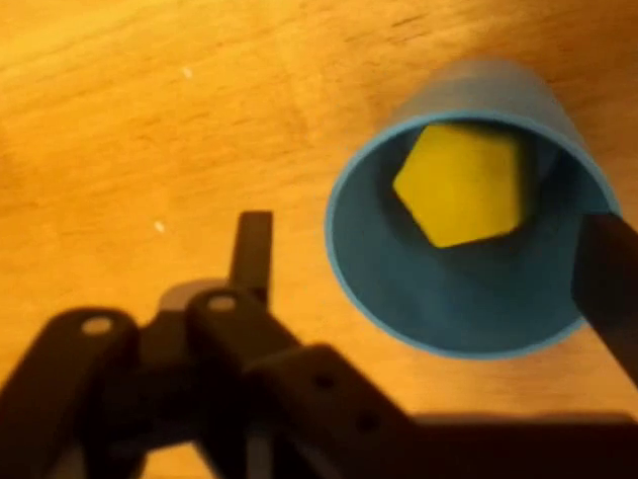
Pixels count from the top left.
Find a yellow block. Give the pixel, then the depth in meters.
(x=465, y=186), 0.211 m
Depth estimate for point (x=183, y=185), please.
From the viewpoint of this photo, point (x=183, y=185) is 0.332 m away.
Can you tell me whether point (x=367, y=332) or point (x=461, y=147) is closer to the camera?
Measured from the camera, the closer of point (x=367, y=332) and point (x=461, y=147) is point (x=461, y=147).
